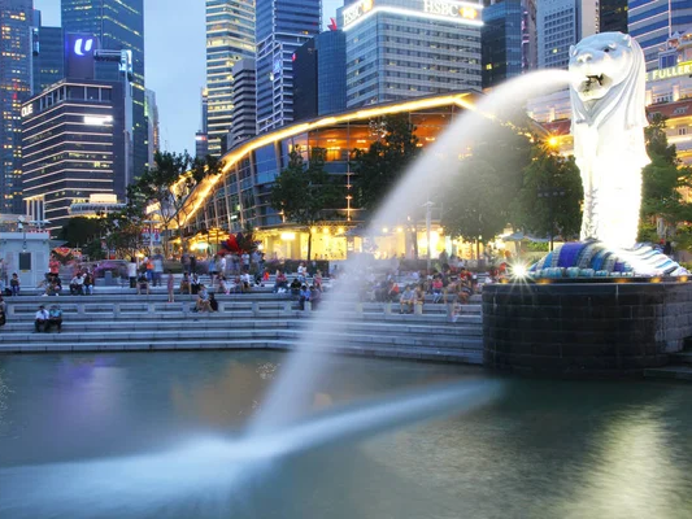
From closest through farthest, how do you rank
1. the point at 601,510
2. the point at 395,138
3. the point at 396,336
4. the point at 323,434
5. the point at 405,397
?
the point at 601,510
the point at 323,434
the point at 405,397
the point at 396,336
the point at 395,138

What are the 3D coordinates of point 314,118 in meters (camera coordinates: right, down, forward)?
(-2.99, -13.51, 65.95)

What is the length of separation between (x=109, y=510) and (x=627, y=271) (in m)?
13.9

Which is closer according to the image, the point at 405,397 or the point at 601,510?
the point at 601,510

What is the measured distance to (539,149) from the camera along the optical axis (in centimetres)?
4497

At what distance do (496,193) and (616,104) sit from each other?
26473 mm

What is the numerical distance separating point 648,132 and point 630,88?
119 ft

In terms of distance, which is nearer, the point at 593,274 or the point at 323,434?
the point at 323,434

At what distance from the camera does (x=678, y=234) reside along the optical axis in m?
43.5

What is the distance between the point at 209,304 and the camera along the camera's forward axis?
89.9 feet

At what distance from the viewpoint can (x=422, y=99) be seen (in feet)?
206

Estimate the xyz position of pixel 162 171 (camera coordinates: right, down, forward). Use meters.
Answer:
(-14.35, -6.87, 54.01)

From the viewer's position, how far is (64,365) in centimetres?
2095

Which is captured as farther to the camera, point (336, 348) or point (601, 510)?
point (336, 348)

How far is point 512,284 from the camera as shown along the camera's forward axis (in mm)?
17839

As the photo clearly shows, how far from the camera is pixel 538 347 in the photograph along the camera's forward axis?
17243mm

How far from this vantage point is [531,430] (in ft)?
39.9

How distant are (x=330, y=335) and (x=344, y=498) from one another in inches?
615

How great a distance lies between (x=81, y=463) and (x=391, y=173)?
42872mm

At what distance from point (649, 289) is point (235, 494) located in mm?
12138

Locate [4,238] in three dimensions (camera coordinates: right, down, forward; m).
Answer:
(-17.62, -1.11, 35.58)

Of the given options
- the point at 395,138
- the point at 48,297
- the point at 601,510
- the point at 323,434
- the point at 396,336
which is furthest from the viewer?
the point at 395,138

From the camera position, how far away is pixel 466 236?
4637cm
